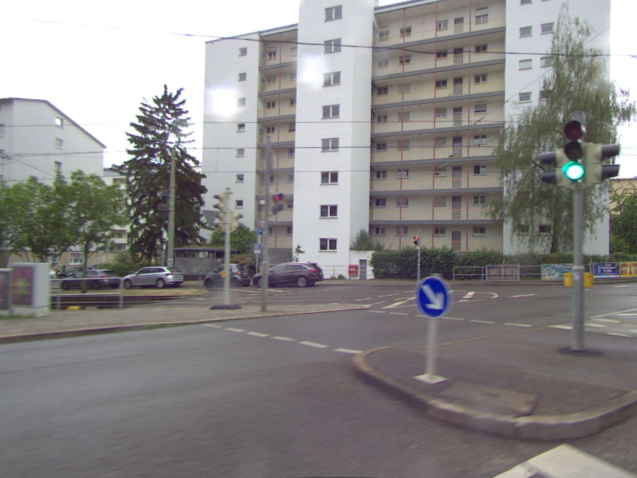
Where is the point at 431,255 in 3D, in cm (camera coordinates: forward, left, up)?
(2602, -762, -106)

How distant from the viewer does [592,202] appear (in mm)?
30860

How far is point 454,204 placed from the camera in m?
35.3

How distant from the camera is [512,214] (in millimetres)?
26983

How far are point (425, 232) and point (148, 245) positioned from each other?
26.7 m

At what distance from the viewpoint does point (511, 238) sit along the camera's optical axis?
109 feet

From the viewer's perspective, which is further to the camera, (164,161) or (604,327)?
(164,161)

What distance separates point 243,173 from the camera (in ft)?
144

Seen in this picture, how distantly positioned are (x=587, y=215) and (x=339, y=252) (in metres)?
18.1

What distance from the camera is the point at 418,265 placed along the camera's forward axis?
87.1ft

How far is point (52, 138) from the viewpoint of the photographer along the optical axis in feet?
164

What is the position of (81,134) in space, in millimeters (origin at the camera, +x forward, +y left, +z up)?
(54248, 31657, 13368)

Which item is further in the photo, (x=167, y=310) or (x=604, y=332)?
(x=167, y=310)

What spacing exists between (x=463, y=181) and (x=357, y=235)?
40.3ft

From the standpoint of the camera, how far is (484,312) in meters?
8.97

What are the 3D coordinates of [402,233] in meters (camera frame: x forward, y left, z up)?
(38.52, -8.39, 0.49)

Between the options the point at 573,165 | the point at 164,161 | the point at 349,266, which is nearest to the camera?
the point at 573,165

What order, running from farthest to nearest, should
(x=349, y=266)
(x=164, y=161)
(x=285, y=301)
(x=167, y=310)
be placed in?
(x=164, y=161) → (x=349, y=266) → (x=285, y=301) → (x=167, y=310)

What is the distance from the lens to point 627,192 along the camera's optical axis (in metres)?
50.7

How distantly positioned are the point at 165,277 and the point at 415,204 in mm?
23460

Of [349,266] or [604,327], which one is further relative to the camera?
[349,266]

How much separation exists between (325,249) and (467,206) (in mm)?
14210

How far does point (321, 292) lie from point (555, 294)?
8318 mm
